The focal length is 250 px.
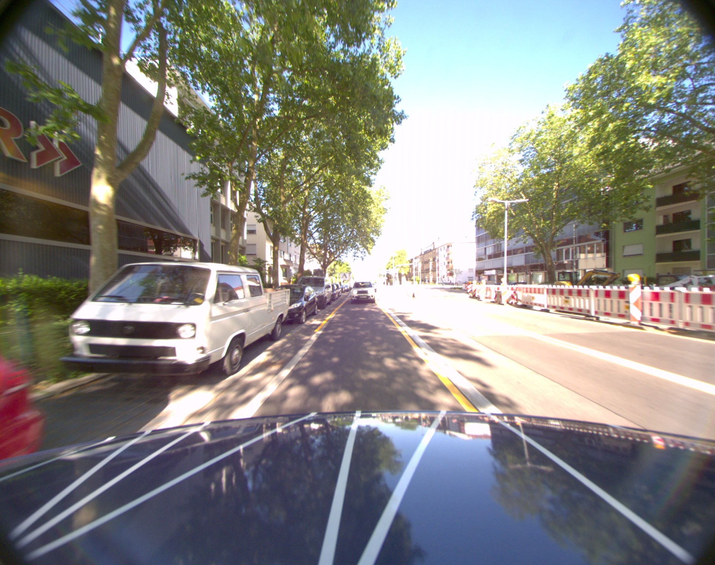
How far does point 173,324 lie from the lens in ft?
10.7

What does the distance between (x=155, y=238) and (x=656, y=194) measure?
44.7 m

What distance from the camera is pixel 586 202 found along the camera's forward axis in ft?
75.2

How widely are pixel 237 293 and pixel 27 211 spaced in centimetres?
1147

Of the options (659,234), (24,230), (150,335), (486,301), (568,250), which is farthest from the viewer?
(568,250)

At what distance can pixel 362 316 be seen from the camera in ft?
37.8

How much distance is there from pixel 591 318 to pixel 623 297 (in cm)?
129

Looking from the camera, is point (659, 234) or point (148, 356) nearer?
point (148, 356)

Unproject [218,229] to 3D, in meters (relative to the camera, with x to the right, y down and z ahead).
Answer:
(-13.47, -5.38, 24.11)

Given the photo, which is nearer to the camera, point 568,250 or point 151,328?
point 151,328

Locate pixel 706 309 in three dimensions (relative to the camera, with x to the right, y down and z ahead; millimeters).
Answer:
(7864, 554, 5690)

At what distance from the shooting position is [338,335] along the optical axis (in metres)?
7.96

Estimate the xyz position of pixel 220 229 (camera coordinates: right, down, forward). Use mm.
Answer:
(-13331, -5395, 24221)

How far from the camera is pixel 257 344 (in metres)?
5.39

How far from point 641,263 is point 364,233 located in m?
30.6

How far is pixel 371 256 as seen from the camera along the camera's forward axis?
110ft

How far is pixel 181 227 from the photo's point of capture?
675 inches

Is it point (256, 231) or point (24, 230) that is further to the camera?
point (256, 231)

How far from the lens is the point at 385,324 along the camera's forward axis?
951 cm

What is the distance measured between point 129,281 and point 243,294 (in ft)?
5.26

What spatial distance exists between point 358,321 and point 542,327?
6424mm

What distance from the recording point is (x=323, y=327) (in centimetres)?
960

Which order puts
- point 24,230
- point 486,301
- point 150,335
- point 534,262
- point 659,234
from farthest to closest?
point 534,262 → point 659,234 → point 486,301 → point 24,230 → point 150,335
